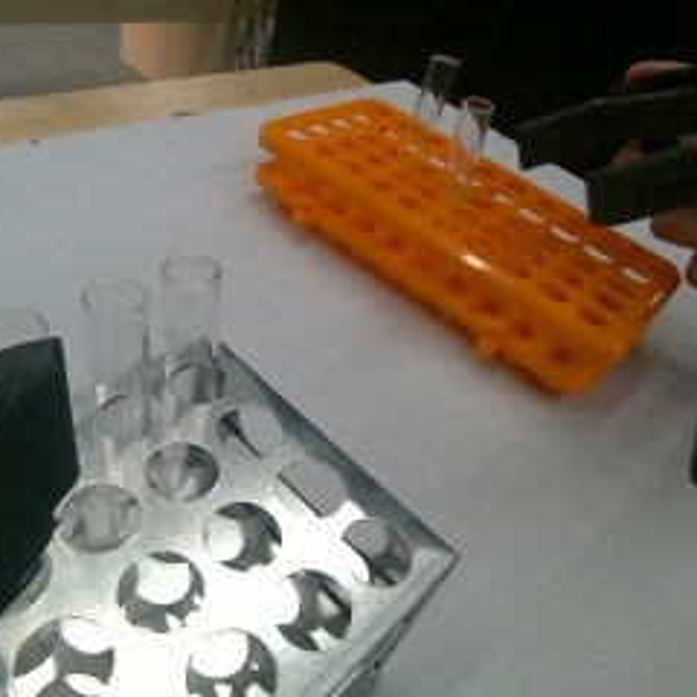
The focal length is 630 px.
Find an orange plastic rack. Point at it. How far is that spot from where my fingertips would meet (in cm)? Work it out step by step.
Where the fingertips would meet: pixel (372, 359), depth ≈ 11.2 cm
Orange plastic rack: pixel (559, 291), depth ≈ 32.2 cm
Ahead = object depth - fingertip depth = 32.2 - 11.2 = 21.0 cm
Right of the fingertips ≈ 11.4 cm
Down from the fingertips ≈ -3.1 cm
Distance = √(ahead² + right² + down²) = √(21.0² + 11.4² + (-3.1)²) = 24.1 cm
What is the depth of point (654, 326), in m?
0.406
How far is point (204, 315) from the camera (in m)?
0.164
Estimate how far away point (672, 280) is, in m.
0.357
